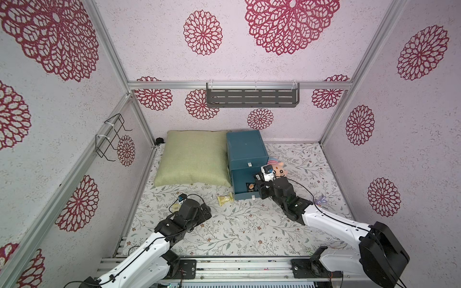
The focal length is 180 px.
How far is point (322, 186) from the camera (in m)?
1.025
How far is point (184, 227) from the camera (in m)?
0.617
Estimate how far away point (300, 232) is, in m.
0.859
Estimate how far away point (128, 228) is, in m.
0.887
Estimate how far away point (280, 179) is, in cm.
65.6
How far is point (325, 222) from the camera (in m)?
0.534
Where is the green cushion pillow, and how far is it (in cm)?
(206, 162), 97.6 cm
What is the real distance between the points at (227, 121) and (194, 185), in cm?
45.9
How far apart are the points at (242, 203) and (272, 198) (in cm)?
27.3
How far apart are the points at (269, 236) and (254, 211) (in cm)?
13.8
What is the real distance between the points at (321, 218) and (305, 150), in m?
0.734
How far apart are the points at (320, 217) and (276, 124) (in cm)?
76.6
